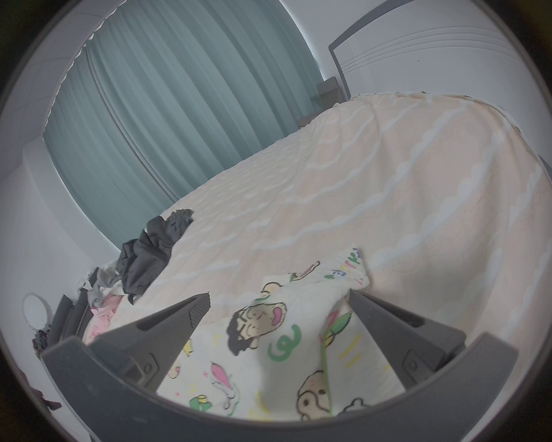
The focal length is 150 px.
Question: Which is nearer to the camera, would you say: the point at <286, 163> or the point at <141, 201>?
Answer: the point at <286, 163>

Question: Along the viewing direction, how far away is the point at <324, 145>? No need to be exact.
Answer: 33 centimetres

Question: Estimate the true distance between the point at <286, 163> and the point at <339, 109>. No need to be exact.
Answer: 24 centimetres

